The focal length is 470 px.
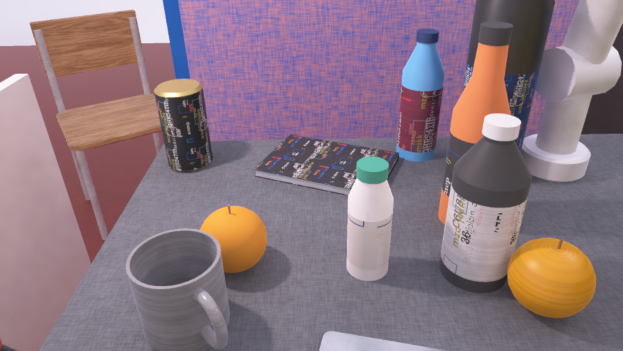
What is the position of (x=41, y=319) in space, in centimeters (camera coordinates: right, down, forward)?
(-43.4, 23.1, 75.7)

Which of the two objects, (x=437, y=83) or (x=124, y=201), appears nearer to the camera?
(x=437, y=83)

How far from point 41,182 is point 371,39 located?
2.148 feet

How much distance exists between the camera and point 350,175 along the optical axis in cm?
64.8

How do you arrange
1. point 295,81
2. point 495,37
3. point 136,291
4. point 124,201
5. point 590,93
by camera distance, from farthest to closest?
point 124,201 > point 295,81 > point 590,93 > point 495,37 > point 136,291

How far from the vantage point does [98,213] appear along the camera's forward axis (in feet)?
6.488

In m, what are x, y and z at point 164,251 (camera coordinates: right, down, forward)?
(-0.138, 0.072, 0.443)

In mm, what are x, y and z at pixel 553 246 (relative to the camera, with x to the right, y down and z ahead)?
(218, 63, 424)

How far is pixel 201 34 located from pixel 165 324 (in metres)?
0.691

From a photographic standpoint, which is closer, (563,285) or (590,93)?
(563,285)

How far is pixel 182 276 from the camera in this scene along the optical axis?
465mm

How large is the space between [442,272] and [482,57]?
222 millimetres

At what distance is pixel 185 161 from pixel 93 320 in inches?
10.98

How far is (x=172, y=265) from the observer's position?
45.5cm

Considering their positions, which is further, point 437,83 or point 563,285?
point 437,83

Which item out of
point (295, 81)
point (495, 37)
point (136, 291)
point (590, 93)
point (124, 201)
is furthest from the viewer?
point (124, 201)

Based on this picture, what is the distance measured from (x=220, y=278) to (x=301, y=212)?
201 millimetres

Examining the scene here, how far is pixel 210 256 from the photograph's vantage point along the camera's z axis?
444 mm

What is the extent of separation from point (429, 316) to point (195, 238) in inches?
9.11

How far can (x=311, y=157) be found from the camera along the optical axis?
69.7 centimetres

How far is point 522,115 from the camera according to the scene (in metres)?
0.595

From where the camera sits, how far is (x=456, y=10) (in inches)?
36.24

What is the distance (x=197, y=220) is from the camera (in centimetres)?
58.5
